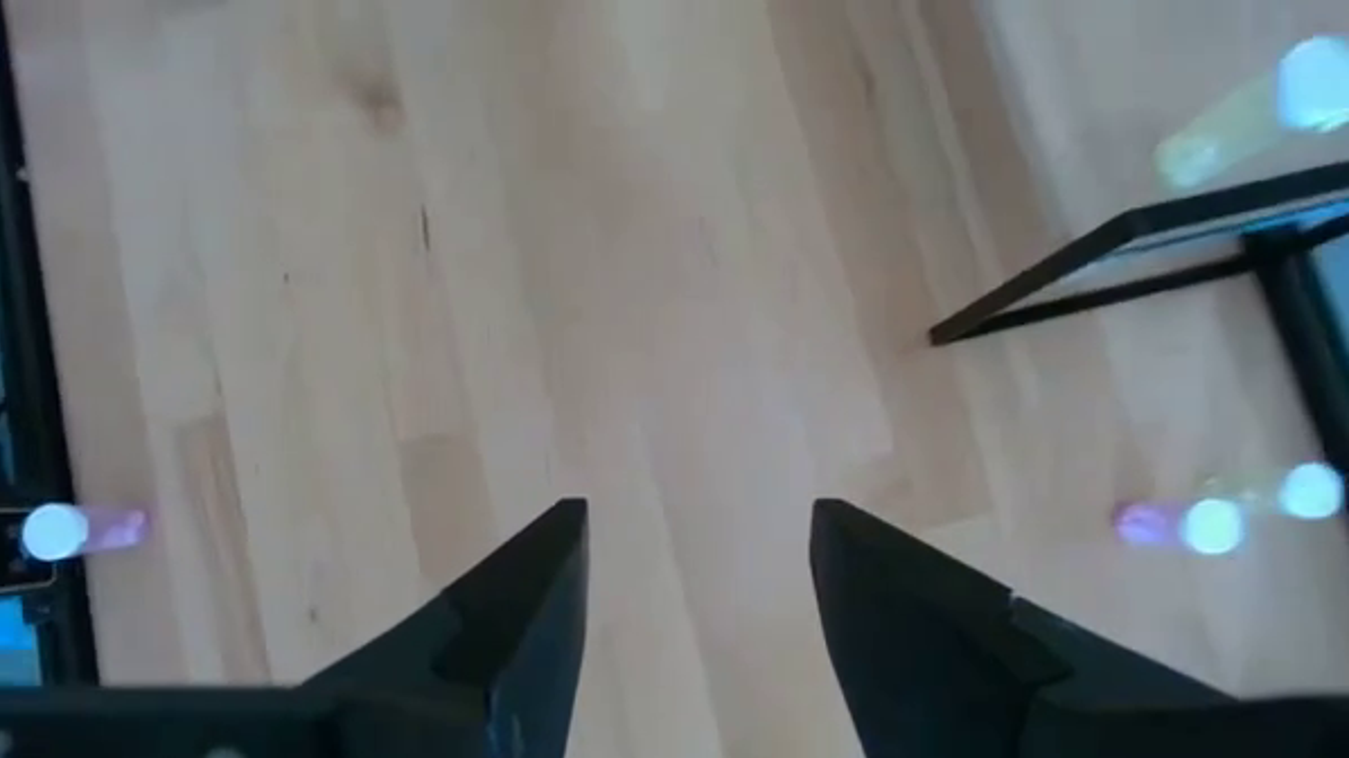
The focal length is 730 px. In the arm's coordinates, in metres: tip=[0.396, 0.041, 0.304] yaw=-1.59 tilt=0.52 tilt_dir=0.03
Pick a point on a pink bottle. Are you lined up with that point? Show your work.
Pink bottle: at (68, 531)
Where the gripper would land: (659, 522)
Error right in the picture ≈ -0.294 m
Error up in the picture ≈ -0.006 m
Picture right, in the arm's axes = (cos(yaw), sin(yaw)) = (cos(-1.59), sin(-1.59)) = (-0.019, -1.000)
Picture up, in the arm's axes = (-sin(yaw), cos(yaw)) = (1.000, -0.019)
Move = error right × picture right + error up × picture up = -0.294 × (-0.019, -1.000) + (-0.006) × (1.000, -0.019) = (0.000, 0.294) m
Goal = tip + move = (0.396, 0.041) + (0.000, 0.294) = (0.396, 0.335) m
Length of the move = √(0.000² + 0.294²) = 0.294 m
Lined up (within 0.02 m)? 0.294 ≥ 0.02, so no
